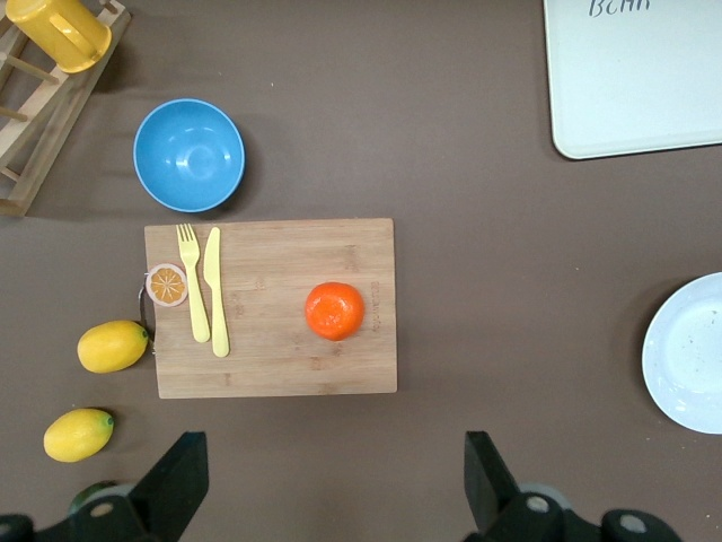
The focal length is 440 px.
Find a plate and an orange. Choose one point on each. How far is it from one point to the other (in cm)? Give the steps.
Plate: at (683, 343), depth ≈ 60.1 cm
Orange: at (334, 304), depth ≈ 52.3 cm
Offset in the image plane ≈ 48.1 cm
Depth offset = 60.1 - 52.3 = 7.8 cm
Total distance = sqrt(offset in the image plane^2 + depth offset^2) = sqrt(48.1^2 + 7.8^2) = 48.7 cm
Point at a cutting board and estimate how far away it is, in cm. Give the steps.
Location: (274, 262)
Edges: (155, 311), (394, 305)
Apparent span = sqrt((394 - 155)^2 + (311 - 305)^2) = 239 px
Actual span ≈ 32.1 cm
Depth = focal length * actual span / apparent span = 440 * 32.1 / 239 = 59.1 cm
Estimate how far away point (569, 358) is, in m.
0.61
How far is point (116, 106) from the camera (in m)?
0.57
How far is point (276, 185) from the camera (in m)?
0.58
